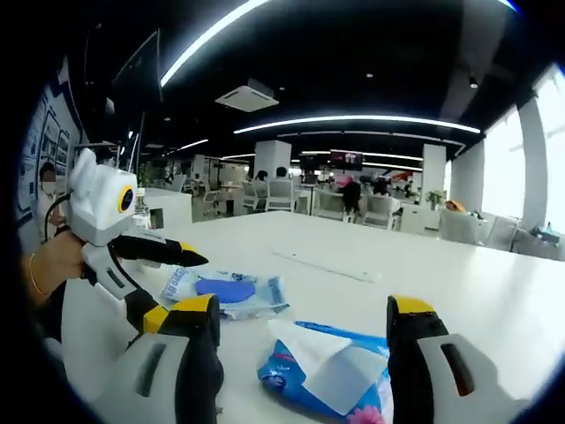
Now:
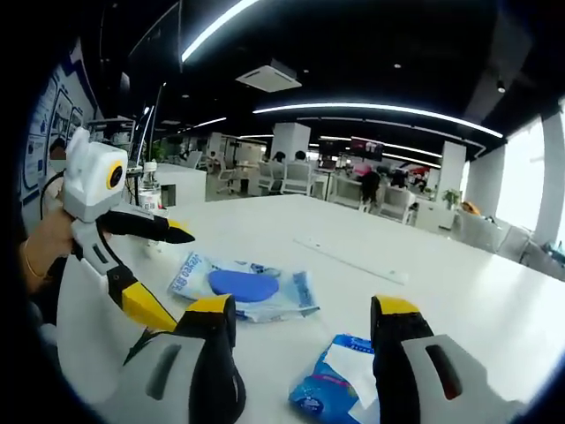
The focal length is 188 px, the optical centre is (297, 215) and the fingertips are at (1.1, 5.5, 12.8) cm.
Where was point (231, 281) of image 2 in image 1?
[214, 287]
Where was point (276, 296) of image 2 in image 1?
[253, 297]
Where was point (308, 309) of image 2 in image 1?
[279, 306]
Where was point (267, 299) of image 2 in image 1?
[245, 300]
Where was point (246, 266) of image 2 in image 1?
[228, 275]
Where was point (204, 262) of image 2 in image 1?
[190, 274]
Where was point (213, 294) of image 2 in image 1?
[196, 296]
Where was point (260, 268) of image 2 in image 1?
[240, 276]
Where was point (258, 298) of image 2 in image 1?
[237, 299]
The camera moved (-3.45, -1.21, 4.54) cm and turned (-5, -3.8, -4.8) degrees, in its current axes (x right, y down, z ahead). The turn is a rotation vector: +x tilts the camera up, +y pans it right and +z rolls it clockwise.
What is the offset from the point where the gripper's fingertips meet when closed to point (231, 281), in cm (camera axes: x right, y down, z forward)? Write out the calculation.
Match in image 1: (214, 287)
Lens distortion: too large to triangulate
Depth ≈ 26.0 cm
Right of the camera ≈ -10.1 cm
Down from the camera ≈ 10.1 cm
From the fingertips = (right, down, depth) - fingertips = (-10.1, 10.1, 26.0) - (1.1, 5.5, 12.8) = (-11.2, 4.6, 13.2) cm
Is that point where the fingertips would close? no
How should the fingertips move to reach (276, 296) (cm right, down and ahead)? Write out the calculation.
Match in image 1: (253, 297)
Lens distortion: too large to triangulate
Depth ≈ 25.0 cm
Right of the camera ≈ -3.0 cm
Down from the camera ≈ 11.6 cm
From the fingertips = (right, down, depth) - fingertips = (-3.0, 11.6, 25.0) - (1.1, 5.5, 12.8) = (-4.1, 6.1, 12.2) cm
Is that point where the fingertips would close? no
